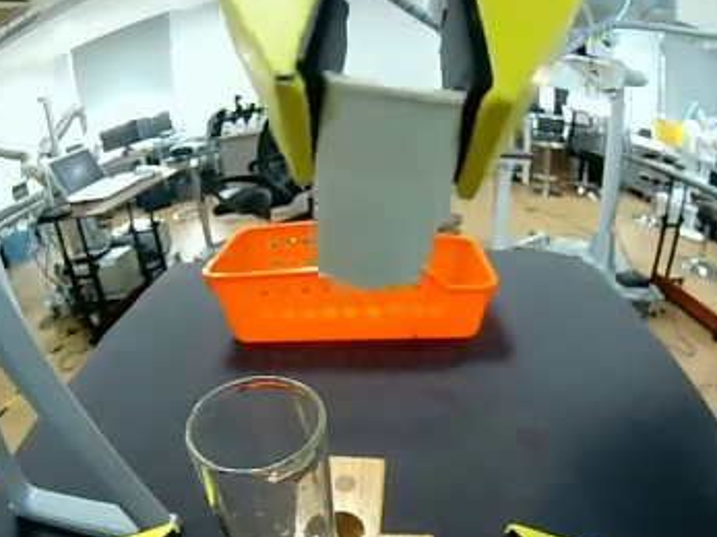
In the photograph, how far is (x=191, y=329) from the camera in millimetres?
493

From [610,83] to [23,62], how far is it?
621.2 cm

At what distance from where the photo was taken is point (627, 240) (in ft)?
9.98

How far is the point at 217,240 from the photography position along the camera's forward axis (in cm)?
314.3

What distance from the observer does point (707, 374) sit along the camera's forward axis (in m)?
1.49

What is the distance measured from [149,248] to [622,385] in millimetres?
2693

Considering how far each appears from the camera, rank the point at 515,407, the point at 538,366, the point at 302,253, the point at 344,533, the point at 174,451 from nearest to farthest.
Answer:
the point at 344,533
the point at 174,451
the point at 515,407
the point at 538,366
the point at 302,253

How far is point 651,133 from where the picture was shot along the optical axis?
4.00 meters

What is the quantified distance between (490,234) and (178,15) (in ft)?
15.28

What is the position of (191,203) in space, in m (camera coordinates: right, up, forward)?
(-1.742, 0.753, 4.412)

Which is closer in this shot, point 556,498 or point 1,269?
point 556,498

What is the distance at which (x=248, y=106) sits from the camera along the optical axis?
14.674 ft

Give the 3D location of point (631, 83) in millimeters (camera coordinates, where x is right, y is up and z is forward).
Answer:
(1319, 1002, 1737)

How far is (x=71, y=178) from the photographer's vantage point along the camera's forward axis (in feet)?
5.95

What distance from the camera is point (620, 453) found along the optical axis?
0.932ft

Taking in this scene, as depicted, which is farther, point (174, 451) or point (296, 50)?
point (174, 451)

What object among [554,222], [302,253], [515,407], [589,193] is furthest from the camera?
[589,193]

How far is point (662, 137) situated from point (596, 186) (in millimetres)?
1018

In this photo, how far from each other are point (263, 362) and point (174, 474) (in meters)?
0.15

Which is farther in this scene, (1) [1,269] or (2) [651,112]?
(2) [651,112]

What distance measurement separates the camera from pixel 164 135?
16.650ft

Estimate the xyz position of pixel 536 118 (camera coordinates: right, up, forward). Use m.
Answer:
(1.868, 1.690, 4.269)

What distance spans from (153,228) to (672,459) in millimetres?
2596
